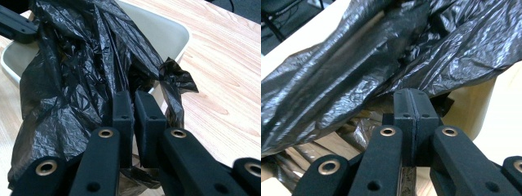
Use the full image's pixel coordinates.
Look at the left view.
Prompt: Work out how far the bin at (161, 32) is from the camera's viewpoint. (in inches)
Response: It's roughly 8.5 in from the lens.

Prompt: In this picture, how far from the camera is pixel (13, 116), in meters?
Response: Depth: 0.290 m.

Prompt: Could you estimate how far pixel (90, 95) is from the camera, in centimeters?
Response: About 14.3 cm.

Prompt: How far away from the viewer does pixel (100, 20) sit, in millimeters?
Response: It's roughly 171 mm from the lens.

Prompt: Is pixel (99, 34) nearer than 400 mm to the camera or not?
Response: Yep.

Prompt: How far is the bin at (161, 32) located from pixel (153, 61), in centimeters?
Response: About 7.0 cm apart.

